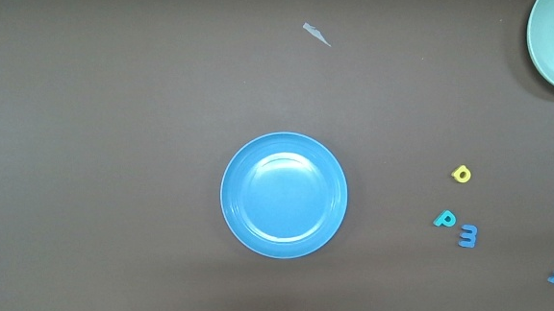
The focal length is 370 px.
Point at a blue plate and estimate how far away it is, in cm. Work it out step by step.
Pixel: (284, 188)
Edges: (221, 195), (346, 195)
Span in pixels = 346 − 221 = 125 px
Real span ≈ 19.4 cm
Depth = focal length × real span / span in pixels = 370 × 19.4 / 125 = 57.4 cm
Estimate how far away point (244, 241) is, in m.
0.584
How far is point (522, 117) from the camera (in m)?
0.599
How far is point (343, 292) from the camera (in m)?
0.613
